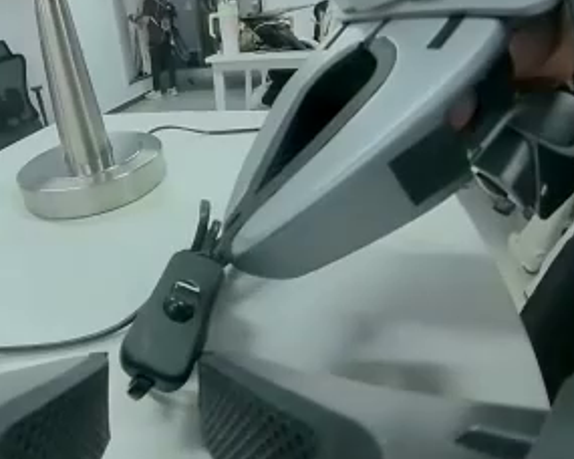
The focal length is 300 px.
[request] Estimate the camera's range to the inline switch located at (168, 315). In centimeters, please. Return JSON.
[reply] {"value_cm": 11.2}
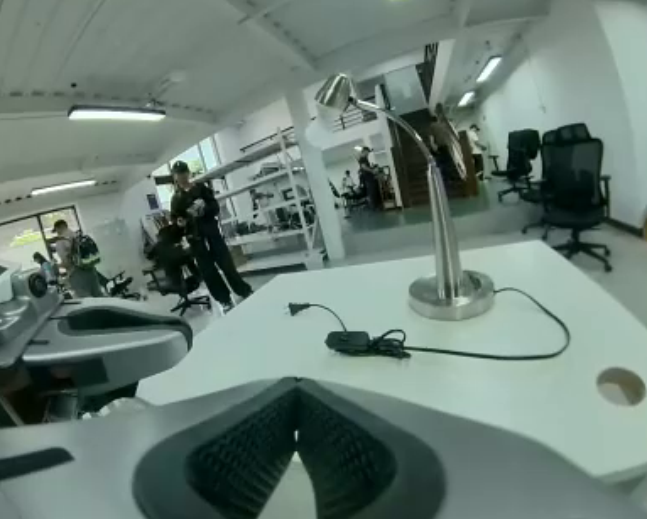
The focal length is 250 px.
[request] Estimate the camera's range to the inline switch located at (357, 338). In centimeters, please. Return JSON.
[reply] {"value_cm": 36.9}
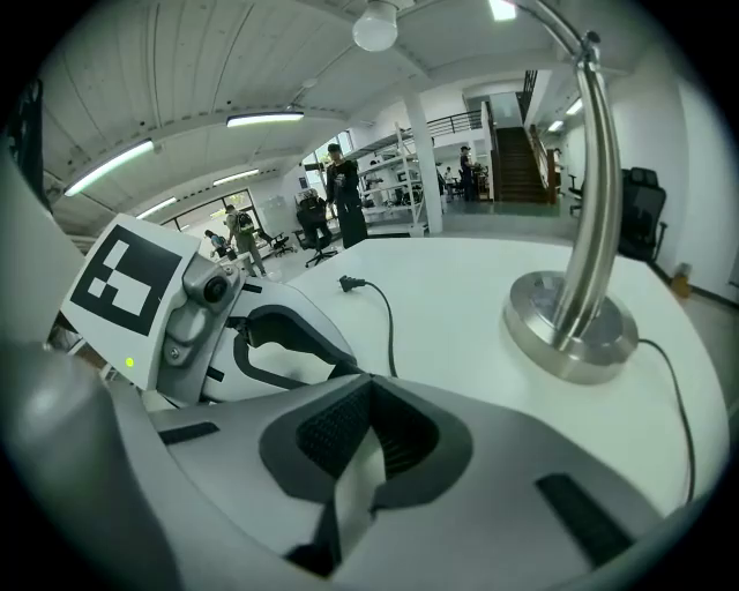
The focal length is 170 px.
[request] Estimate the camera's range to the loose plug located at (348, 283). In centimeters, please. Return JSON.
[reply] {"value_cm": 30.0}
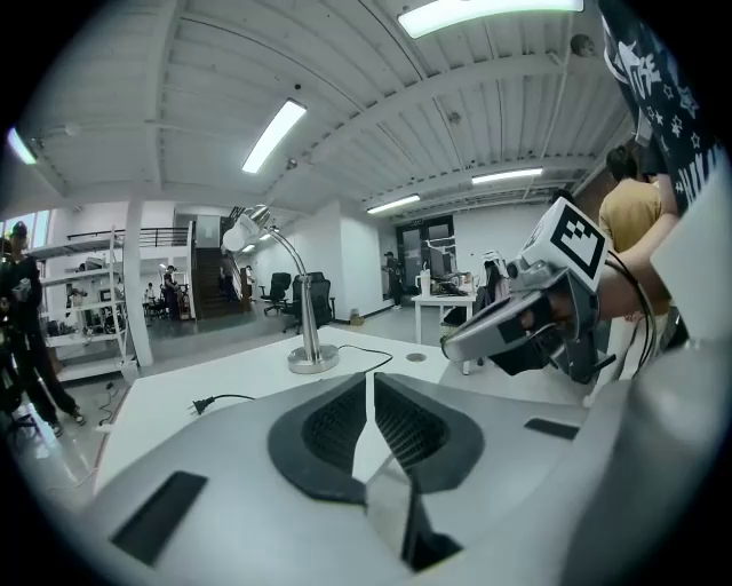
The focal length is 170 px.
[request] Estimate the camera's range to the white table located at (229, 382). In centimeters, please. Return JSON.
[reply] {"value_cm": 34.0}
